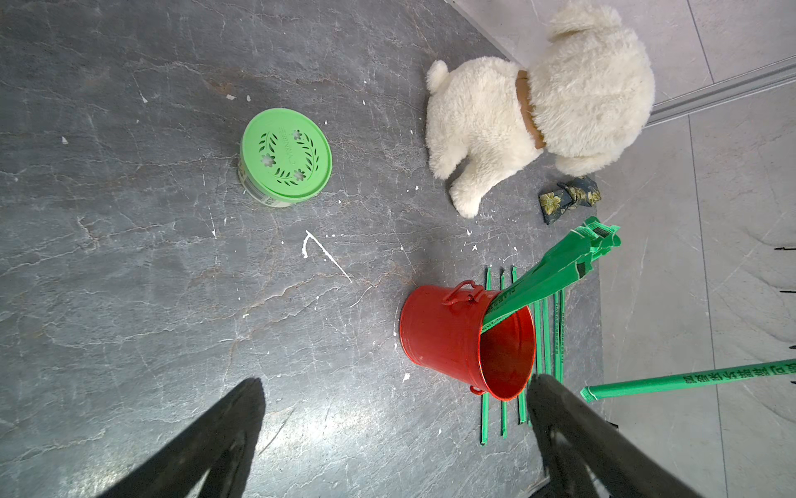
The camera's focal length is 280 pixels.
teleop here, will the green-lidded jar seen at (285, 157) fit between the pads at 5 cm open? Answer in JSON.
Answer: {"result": false}
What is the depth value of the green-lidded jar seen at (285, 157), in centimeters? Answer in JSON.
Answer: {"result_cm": 21.3}
